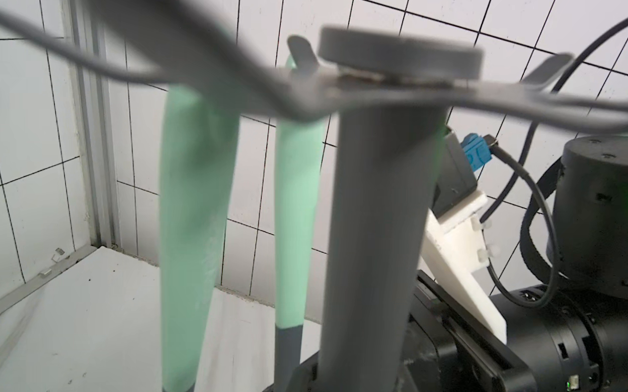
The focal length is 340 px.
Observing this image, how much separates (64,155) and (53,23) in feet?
0.567

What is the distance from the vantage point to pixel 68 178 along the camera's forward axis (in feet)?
1.840

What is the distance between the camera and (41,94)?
485mm

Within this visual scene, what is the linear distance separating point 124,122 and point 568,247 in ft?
1.860

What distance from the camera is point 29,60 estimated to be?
45.9 cm

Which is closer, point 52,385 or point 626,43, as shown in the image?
point 626,43

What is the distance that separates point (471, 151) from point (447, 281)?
0.056 m

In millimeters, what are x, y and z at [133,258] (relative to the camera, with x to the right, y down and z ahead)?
(-277, 90, 563)

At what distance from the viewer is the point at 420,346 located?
5.45 inches

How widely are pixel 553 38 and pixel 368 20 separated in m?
0.198

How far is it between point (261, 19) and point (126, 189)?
13.96 inches

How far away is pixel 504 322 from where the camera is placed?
141 mm

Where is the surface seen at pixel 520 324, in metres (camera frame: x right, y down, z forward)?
(0.099, 0.057, 0.154)

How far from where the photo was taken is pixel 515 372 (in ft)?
0.392

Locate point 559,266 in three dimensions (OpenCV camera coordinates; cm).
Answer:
(12.6, 3.4, 16.2)

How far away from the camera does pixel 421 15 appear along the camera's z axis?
14.20 inches

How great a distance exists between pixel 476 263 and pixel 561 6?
320 millimetres

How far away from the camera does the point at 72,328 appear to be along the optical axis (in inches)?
17.79

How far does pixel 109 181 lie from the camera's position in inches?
23.26

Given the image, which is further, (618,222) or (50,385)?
(50,385)

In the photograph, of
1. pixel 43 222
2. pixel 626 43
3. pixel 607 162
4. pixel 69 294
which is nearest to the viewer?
pixel 607 162

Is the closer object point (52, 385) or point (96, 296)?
point (52, 385)

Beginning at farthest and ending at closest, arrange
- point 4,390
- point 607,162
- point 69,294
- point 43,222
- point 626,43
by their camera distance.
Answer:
point 43,222
point 69,294
point 4,390
point 626,43
point 607,162
